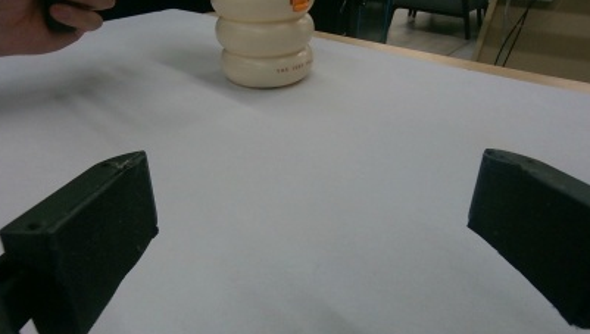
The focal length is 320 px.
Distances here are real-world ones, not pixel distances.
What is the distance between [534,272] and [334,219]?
117mm

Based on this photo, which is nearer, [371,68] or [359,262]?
[359,262]

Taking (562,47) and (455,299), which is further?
(562,47)

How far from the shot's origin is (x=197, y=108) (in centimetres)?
30.4

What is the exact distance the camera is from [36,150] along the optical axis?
0.810 feet

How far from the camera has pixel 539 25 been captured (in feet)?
3.882

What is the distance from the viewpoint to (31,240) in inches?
2.09

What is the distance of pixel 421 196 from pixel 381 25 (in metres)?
2.045

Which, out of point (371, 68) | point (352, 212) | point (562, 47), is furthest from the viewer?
point (562, 47)

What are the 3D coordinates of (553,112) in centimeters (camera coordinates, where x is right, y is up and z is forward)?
(23.2, 4.9, 28.9)

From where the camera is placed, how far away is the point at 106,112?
0.981ft

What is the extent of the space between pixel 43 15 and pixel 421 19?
395.7cm

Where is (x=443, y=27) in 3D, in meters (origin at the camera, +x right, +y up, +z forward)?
(1.534, 1.445, 3.313)

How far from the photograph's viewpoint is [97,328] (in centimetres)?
13.6

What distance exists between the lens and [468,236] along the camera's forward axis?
0.578 feet

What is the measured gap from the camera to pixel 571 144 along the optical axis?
0.246m

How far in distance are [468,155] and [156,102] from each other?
28.3 centimetres

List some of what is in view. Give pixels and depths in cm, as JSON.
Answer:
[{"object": "holder", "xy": [267, 38], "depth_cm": 30.3}]
